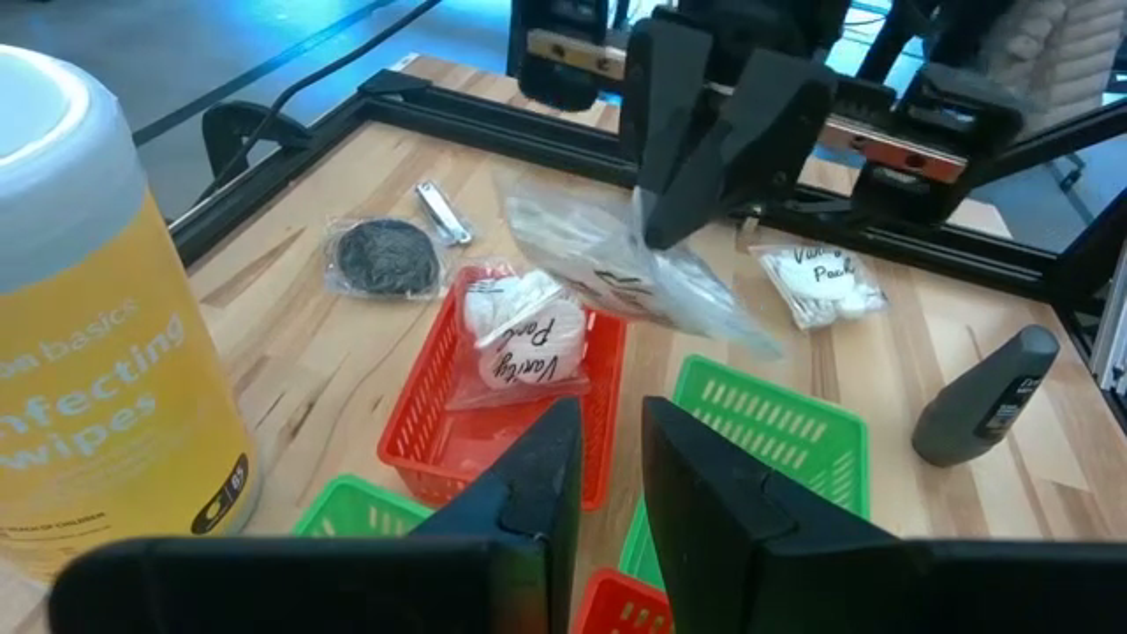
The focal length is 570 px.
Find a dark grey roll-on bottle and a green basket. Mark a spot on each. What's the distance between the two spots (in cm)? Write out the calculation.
Dark grey roll-on bottle: pixel (964, 423), depth ~ 35.9 cm
Green basket: pixel (788, 428), depth ~ 35.3 cm
Difference across the image ~ 11.5 cm
Depth difference = 35.9 - 35.3 = 0.6 cm
Straight-line distance = sqrt(difference across the image**2 + depth difference**2) = sqrt(11.5**2 + 0.6**2) = 11.5 cm
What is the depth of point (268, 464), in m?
0.323
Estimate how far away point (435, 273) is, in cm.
44.7
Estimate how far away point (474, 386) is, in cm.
36.1
